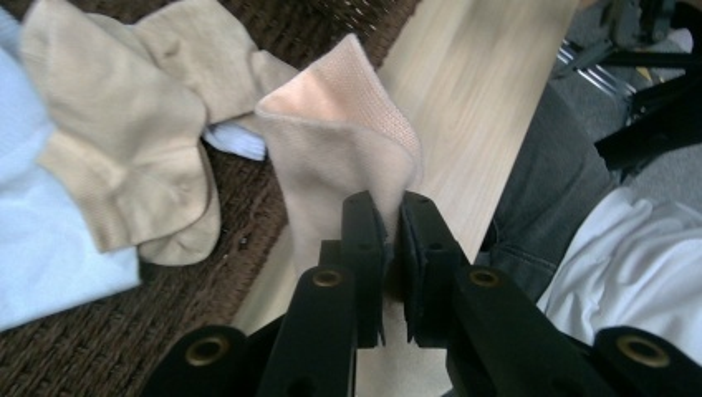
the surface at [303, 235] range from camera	15 centimetres.
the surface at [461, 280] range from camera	7 centimetres.
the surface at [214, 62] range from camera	24 centimetres.
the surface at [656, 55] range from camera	109 centimetres.
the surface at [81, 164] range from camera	21 centimetres.
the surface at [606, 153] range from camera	53 centimetres.
